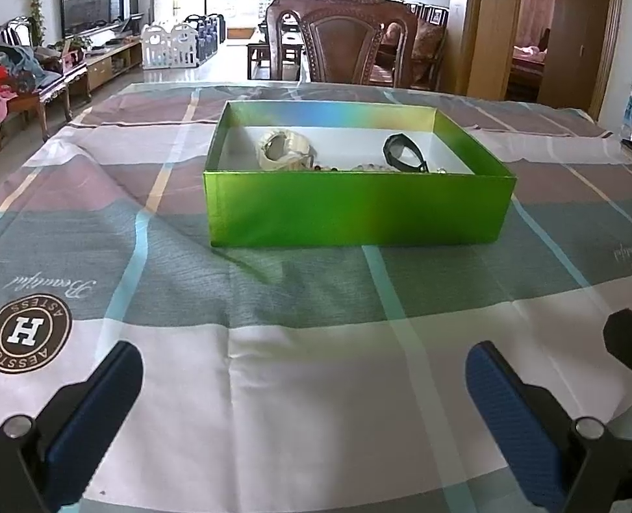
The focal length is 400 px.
estimated depth of the surface at (299, 427) (centimetres): 21
estimated depth of the green box at (358, 208) (centimetres): 33
estimated depth of the surface at (518, 314) (centimetres): 29
